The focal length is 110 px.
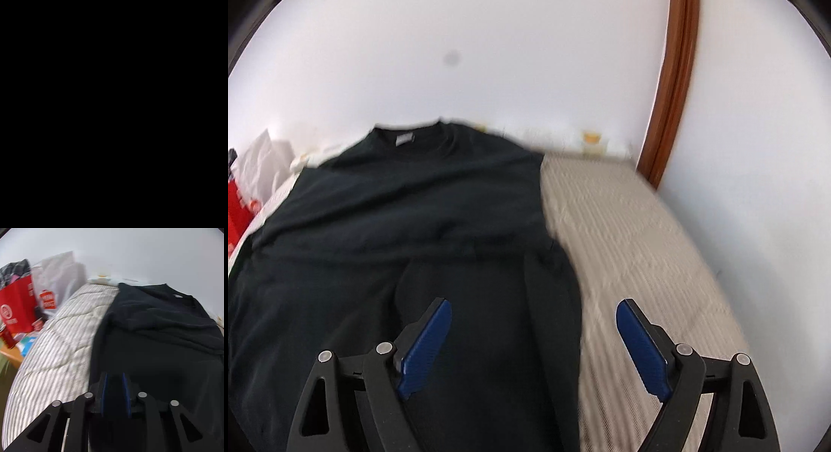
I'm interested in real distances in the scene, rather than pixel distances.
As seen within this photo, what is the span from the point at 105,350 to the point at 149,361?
0.076 metres

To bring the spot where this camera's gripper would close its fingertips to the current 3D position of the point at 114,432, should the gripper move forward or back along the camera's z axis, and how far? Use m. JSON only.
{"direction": "back", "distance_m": 0.031}

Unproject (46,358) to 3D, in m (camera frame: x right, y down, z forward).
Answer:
(-0.116, 0.031, 0.161)

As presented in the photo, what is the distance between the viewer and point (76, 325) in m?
0.227

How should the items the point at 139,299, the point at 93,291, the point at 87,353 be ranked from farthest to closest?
1. the point at 93,291
2. the point at 139,299
3. the point at 87,353

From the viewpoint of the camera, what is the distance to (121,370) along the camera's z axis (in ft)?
0.508

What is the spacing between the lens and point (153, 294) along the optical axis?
1.204ft

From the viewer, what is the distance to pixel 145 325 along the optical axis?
0.665 ft

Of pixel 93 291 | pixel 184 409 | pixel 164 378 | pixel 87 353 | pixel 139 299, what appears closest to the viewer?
pixel 184 409

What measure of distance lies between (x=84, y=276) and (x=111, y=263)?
0.146 meters

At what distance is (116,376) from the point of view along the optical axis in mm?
148

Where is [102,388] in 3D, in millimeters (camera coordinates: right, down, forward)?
(-8, 41, 83)

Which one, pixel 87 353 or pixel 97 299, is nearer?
pixel 87 353

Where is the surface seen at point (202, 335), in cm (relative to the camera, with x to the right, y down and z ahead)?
(27.1, -1.9, 23.2)

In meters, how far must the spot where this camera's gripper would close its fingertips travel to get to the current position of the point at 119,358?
0.046

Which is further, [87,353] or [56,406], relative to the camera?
[87,353]

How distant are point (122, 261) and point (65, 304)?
315mm

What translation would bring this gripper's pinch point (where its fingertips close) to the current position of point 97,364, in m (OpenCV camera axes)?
(-0.025, -0.007, 0.027)

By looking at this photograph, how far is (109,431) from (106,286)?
469mm

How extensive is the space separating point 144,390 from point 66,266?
492 millimetres

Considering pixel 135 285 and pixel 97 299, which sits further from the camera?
pixel 135 285

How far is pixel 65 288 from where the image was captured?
1.298 ft

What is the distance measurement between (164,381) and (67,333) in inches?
7.96

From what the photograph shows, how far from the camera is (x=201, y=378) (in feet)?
0.479

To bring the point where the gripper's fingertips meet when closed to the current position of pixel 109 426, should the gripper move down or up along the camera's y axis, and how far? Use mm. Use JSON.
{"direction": "down", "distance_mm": 66}

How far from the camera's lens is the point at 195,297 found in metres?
0.408

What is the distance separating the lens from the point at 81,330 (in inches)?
8.51
